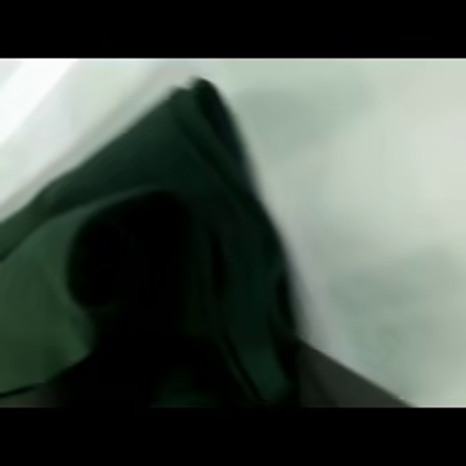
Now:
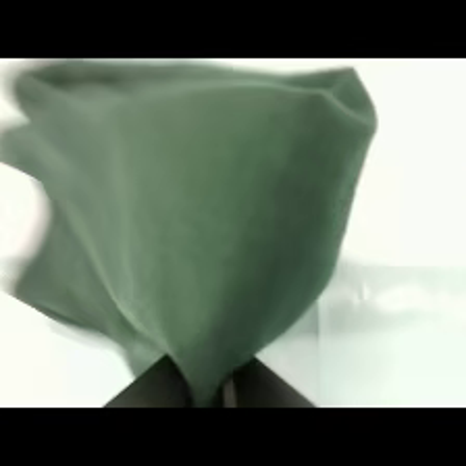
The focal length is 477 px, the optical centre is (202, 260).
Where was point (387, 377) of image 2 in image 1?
out of view
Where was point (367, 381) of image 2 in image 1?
out of view
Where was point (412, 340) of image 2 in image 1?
out of view
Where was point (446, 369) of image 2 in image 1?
out of view
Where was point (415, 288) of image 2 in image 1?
out of view
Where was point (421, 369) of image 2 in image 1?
out of view
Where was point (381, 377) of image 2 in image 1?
out of view
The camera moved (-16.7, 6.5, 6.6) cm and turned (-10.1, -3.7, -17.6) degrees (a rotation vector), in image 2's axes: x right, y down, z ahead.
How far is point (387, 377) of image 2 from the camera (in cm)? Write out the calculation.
Same point in image 1: out of view, so can't triangulate
Depth ≈ 23.2 cm
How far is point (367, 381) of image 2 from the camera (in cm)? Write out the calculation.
Same point in image 1: out of view, so can't triangulate
Depth ≈ 24.0 cm
